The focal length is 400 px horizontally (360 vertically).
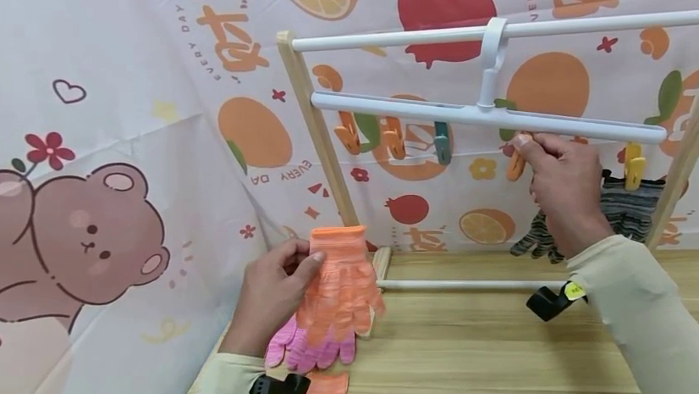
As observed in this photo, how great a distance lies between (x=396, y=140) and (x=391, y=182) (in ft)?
0.66

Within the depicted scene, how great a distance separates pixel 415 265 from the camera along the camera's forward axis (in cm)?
73.8

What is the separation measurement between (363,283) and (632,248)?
320 mm

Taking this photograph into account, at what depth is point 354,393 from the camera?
1.728ft

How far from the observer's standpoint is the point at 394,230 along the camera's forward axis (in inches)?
28.96

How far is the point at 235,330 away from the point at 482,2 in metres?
0.47

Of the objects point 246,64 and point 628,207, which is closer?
point 628,207

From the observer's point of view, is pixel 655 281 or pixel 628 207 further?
pixel 628 207

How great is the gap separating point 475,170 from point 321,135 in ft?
0.84

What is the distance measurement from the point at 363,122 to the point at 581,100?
12.26 inches

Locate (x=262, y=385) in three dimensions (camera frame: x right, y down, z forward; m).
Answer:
(-0.081, 0.199, 0.392)

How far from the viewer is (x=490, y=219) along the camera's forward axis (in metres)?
0.67

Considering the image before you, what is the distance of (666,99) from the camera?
18.84 inches

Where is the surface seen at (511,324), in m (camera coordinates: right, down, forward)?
(0.247, 0.217, 0.570)

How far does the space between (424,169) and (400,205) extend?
0.309 ft

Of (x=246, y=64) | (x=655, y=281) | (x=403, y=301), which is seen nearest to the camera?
(x=655, y=281)

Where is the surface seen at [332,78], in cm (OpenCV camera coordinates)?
(-2.0, -17.3, 55.6)

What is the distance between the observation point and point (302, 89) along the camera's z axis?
1.467 ft

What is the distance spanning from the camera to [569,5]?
17.08 inches

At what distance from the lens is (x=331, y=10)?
50.7cm

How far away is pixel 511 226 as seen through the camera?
68.2cm

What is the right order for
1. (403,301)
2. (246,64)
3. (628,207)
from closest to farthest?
(628,207), (246,64), (403,301)
